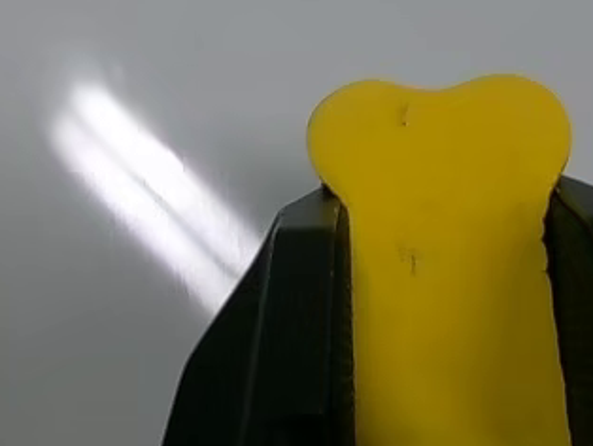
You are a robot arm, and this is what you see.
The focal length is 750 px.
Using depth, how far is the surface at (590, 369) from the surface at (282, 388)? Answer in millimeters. 33 millimeters
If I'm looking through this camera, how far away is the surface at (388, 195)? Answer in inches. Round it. 4 inches
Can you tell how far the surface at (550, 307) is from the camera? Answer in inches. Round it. 3 inches
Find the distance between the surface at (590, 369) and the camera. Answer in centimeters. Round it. 7 centimeters
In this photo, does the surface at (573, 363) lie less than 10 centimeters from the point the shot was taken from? yes
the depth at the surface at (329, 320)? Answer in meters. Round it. 0.07 meters
